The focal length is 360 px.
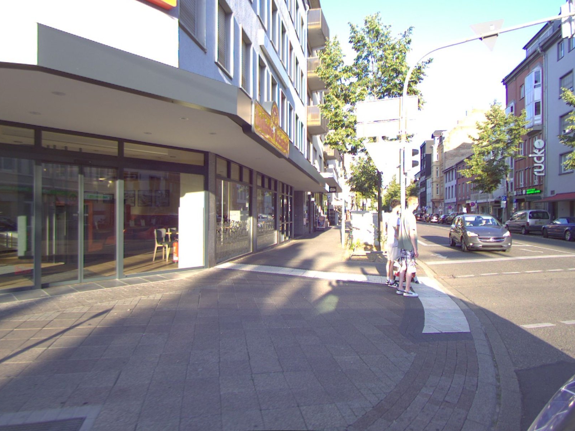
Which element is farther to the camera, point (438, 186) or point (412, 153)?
point (438, 186)

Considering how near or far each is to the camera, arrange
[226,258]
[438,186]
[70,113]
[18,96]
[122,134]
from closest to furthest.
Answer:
[18,96]
[70,113]
[122,134]
[226,258]
[438,186]

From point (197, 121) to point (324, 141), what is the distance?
8.40 m

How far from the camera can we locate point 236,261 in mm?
9266

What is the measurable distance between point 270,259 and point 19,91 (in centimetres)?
678

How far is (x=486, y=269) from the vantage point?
963cm

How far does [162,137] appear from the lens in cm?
708

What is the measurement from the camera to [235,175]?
39.2ft

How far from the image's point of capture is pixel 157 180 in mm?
16287

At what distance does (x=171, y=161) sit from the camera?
761 cm

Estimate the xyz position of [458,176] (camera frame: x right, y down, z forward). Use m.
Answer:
(29.73, -6.48, 62.31)

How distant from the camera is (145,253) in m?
10.7

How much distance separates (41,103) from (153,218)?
10502 millimetres

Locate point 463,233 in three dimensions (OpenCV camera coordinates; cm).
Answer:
(724, 72, 1474)

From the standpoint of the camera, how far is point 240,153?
9.02 meters

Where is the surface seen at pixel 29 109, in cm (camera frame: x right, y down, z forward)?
(-386, -154, 529)

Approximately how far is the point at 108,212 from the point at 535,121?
1444 inches

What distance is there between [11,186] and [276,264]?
18.2 ft

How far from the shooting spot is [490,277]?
8505 millimetres

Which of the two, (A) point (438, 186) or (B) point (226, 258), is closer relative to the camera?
(B) point (226, 258)

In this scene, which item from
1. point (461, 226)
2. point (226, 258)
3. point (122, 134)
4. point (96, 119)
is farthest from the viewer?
point (461, 226)

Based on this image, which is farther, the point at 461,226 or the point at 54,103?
the point at 461,226

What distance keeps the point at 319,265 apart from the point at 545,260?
7077 mm
